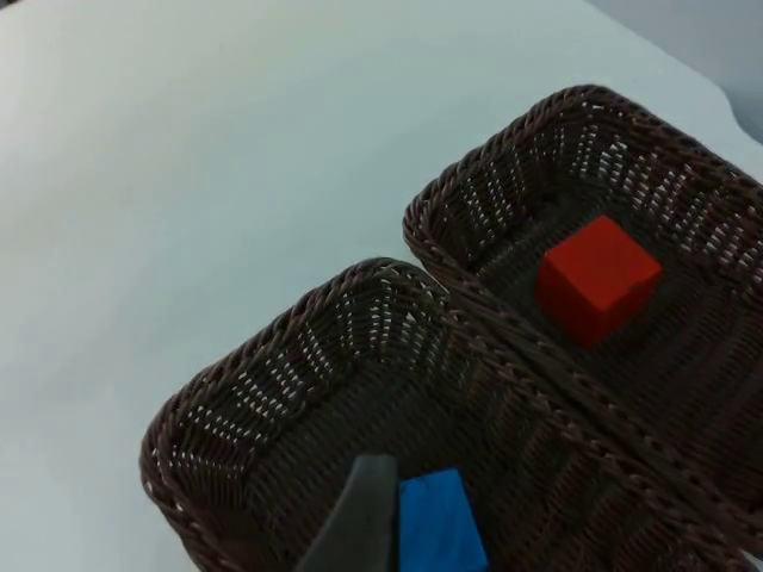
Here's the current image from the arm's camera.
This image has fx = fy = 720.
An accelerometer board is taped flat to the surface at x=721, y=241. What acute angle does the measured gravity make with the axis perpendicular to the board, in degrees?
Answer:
73°
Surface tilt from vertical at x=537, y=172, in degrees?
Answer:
18°
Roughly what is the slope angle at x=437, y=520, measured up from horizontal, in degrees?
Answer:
1°
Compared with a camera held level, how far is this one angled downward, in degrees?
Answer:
58°
